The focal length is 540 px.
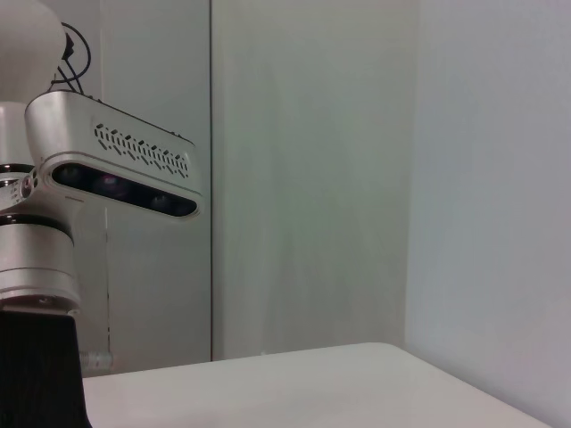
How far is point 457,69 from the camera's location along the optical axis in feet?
2.015

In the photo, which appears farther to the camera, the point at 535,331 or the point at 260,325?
the point at 260,325

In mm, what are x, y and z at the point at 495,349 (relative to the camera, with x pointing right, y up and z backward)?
(216, -142, -577)

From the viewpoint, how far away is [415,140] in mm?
680

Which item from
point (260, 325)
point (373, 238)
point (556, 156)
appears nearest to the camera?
point (556, 156)

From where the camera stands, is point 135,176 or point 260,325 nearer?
point 135,176

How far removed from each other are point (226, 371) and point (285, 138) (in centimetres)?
62.3

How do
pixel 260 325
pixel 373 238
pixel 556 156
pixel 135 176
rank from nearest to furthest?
pixel 135 176 < pixel 556 156 < pixel 373 238 < pixel 260 325

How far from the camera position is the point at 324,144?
1025mm

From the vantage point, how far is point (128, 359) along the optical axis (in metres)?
1.492

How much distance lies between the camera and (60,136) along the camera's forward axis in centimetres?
28.9

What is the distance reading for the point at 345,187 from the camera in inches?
38.32

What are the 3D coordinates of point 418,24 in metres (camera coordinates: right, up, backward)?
(0.157, 0.237, -0.672)

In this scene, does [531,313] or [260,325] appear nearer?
[531,313]

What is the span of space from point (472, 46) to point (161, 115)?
3.293 ft

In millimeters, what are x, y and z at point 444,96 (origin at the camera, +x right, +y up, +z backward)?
(178, 139, -632)

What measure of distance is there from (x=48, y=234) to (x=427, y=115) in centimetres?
46.4

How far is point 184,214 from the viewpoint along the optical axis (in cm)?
35.8

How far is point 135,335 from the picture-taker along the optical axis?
149.6 cm

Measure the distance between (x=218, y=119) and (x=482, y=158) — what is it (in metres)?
0.986

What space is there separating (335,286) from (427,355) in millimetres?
354

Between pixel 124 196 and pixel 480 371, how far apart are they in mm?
448

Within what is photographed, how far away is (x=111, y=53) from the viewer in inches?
54.01
